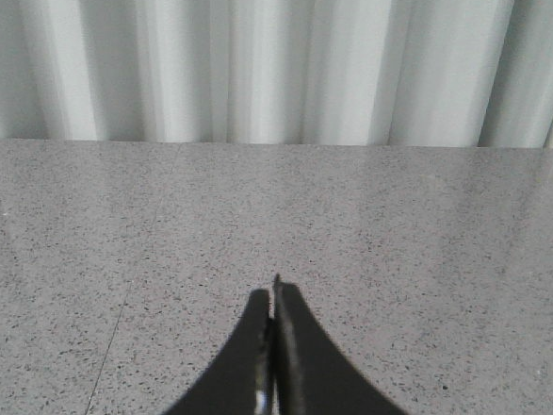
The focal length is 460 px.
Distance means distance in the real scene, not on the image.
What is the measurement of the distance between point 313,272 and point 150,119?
377mm

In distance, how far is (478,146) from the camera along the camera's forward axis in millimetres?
741

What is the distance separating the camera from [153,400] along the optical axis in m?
0.31

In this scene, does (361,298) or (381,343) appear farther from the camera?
(361,298)

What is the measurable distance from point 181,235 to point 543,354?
0.33m

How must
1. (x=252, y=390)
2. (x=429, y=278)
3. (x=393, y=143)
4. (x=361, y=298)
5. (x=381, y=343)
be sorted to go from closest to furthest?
(x=252, y=390), (x=381, y=343), (x=361, y=298), (x=429, y=278), (x=393, y=143)

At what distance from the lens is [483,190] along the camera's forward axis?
589 millimetres

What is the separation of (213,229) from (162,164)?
17.2 cm

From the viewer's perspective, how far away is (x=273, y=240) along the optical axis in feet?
1.54

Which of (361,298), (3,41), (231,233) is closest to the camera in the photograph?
(361,298)

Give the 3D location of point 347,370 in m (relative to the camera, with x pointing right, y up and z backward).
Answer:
(0.012, -0.027, -0.078)

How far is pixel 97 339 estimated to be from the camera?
0.35 meters

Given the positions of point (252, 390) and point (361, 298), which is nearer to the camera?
point (252, 390)

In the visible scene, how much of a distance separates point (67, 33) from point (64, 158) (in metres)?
0.16

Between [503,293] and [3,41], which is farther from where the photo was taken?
[3,41]

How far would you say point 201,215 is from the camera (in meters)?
0.50

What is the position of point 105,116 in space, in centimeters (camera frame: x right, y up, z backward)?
(-23.5, 12.5, -63.3)

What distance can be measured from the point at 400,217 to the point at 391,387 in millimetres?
233

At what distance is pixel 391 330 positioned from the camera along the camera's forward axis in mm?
374

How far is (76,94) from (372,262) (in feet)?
1.47

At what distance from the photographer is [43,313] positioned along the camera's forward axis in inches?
14.51

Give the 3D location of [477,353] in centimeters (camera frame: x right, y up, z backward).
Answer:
(15.1, -10.9, -35.9)

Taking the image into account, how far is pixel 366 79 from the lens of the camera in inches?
25.42
